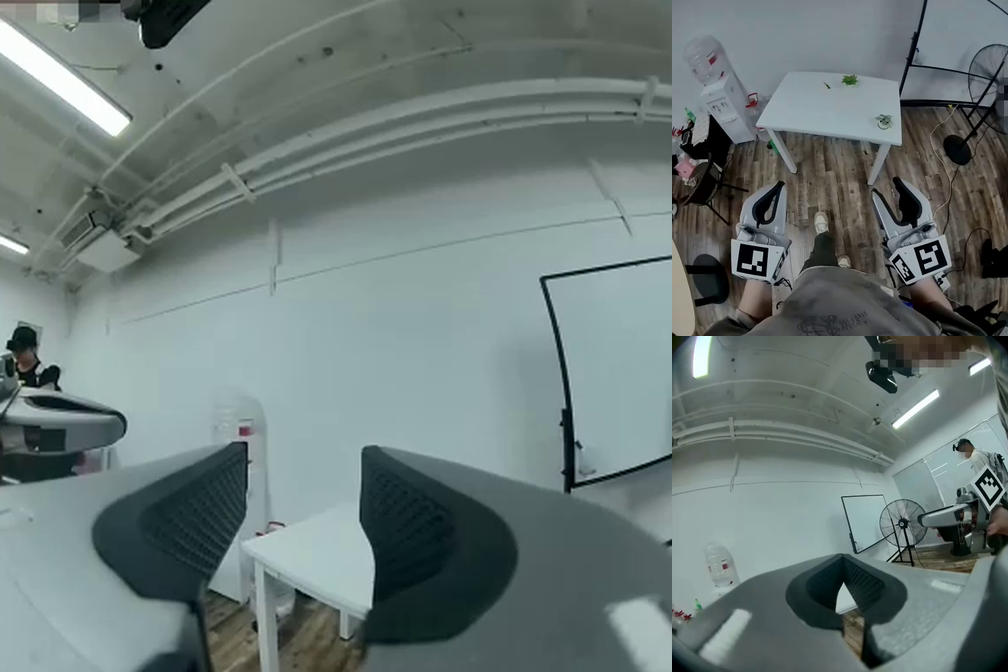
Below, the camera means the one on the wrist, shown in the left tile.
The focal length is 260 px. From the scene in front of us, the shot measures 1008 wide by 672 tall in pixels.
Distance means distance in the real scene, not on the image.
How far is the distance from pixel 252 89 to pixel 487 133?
6.224 ft

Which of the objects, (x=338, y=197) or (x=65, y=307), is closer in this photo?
(x=338, y=197)

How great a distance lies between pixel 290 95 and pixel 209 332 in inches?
82.85

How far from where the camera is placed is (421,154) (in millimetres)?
1720

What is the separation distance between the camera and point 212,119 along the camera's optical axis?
5.835 ft

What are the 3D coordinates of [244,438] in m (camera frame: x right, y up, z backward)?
(-0.538, -0.627, -1.484)

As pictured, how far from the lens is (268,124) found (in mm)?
1538

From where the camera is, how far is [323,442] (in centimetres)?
149.2

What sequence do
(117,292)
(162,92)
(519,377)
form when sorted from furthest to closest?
(117,292) → (162,92) → (519,377)

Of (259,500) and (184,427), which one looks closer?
(259,500)

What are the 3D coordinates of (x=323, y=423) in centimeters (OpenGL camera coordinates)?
(-6.8, -51.5, -152.0)

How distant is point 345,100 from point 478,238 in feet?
5.215

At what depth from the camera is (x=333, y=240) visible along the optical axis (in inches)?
70.76

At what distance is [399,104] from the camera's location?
113.0 cm

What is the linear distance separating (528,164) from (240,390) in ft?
8.056

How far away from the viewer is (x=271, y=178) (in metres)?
1.596

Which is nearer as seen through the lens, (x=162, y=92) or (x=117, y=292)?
(x=162, y=92)

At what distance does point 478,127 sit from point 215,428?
2.377 metres

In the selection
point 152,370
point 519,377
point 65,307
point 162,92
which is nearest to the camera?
point 519,377

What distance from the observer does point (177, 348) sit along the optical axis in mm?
2129

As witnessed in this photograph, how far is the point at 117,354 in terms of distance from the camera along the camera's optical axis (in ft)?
8.329

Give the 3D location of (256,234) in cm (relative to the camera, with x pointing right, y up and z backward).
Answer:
(-68.0, 86.8, -209.8)

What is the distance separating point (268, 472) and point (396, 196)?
2051mm
